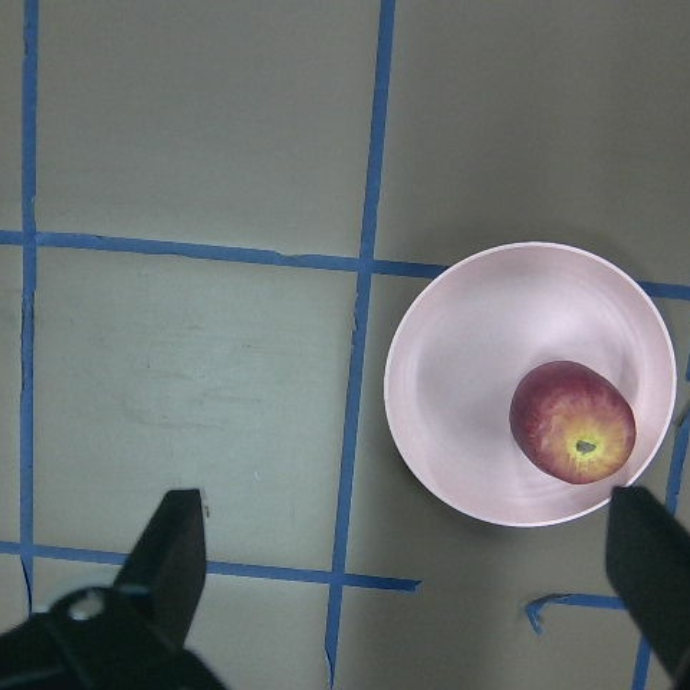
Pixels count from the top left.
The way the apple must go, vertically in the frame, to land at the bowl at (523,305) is up.
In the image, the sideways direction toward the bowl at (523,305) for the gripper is right.
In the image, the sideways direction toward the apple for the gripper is right.
